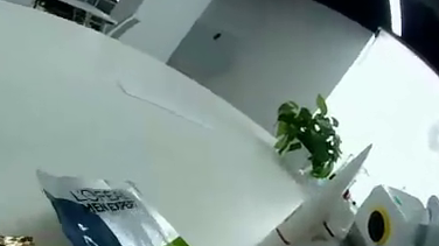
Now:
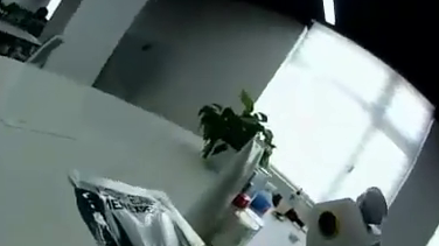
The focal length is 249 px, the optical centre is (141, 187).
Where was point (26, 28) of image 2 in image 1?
[96, 6]
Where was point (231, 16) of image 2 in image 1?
[302, 15]
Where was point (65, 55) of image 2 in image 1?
[139, 35]
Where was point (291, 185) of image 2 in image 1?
hidden
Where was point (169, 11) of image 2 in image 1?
[240, 2]
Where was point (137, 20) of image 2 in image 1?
[207, 8]
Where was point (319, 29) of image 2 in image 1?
[386, 38]
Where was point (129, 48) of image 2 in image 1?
[199, 35]
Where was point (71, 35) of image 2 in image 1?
[145, 16]
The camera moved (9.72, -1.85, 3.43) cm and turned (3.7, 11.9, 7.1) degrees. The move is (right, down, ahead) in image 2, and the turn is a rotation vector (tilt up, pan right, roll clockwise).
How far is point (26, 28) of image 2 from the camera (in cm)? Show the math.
In image 1: (96, 6)
Lens distortion: too large to triangulate
Depth ~ 318.5 cm
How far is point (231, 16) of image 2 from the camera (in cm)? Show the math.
In image 1: (302, 15)
Lens distortion: too large to triangulate
Depth ~ 238.9 cm
